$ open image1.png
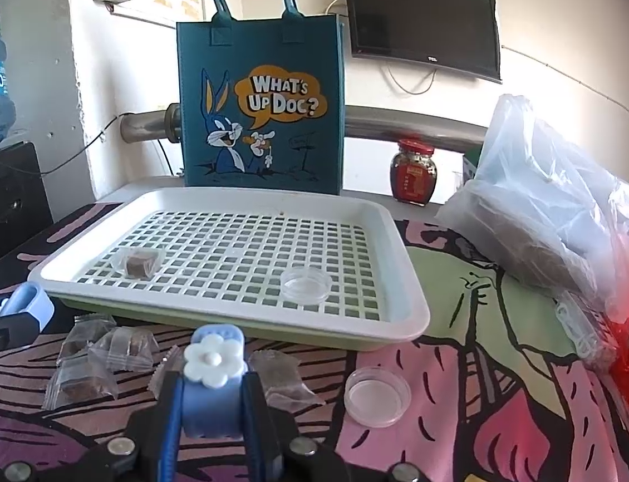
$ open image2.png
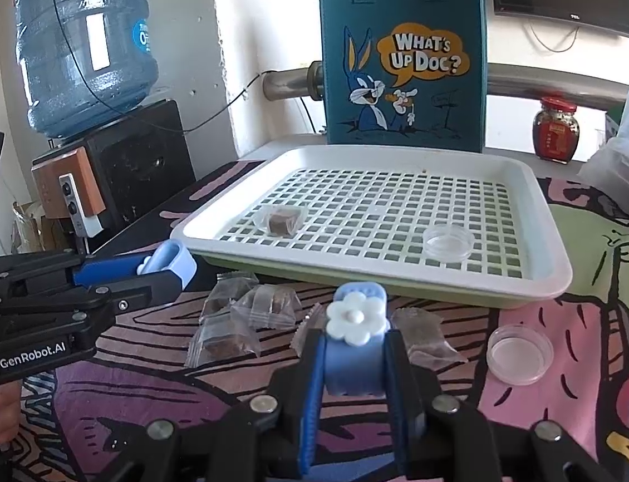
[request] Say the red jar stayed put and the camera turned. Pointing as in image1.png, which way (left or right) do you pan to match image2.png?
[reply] left
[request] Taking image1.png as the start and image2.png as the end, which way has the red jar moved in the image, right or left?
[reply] right
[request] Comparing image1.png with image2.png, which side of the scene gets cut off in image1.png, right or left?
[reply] left
